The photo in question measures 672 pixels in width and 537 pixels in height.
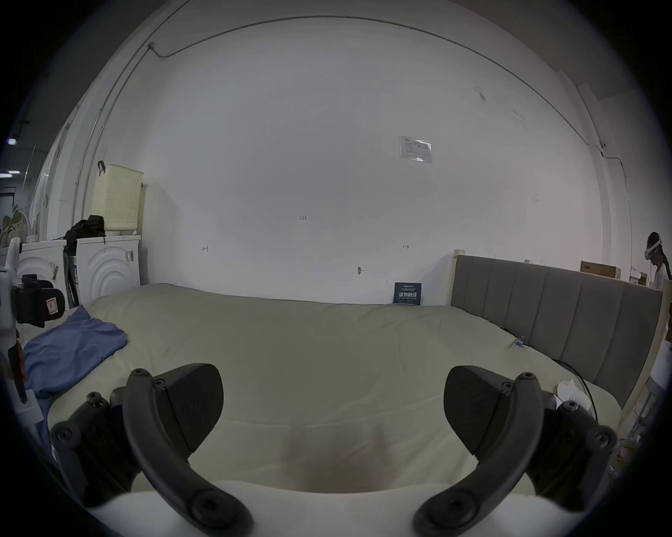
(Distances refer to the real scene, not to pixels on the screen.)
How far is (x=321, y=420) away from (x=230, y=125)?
1.560 m

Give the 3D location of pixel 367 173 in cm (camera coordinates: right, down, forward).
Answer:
(18.0, -55.2, 106.1)

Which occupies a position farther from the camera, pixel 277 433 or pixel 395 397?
pixel 395 397

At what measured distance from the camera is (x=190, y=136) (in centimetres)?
96.3

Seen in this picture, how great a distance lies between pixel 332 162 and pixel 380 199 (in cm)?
35.3

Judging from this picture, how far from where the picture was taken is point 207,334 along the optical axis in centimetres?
55.1

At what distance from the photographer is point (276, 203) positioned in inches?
41.98

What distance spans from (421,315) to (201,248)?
4.347 ft

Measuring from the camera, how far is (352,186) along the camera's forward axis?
106.9 centimetres

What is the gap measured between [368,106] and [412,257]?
102.2 cm

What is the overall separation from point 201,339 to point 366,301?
2.900 feet

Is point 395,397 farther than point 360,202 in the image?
No

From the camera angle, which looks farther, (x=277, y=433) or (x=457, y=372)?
(x=277, y=433)

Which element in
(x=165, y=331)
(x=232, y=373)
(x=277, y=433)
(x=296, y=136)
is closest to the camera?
(x=277, y=433)

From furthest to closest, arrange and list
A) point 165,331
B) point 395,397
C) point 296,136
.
point 296,136
point 165,331
point 395,397

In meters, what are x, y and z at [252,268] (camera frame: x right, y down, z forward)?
(-0.494, -0.001, 1.107)

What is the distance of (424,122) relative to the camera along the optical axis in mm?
1019

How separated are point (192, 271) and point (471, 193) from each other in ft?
6.366

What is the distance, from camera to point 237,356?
1.543 ft

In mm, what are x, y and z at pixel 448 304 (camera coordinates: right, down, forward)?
(698, 224, 1104)

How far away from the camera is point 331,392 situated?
1.235 ft

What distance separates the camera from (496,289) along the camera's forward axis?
680 millimetres

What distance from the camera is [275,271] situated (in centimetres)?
111.3
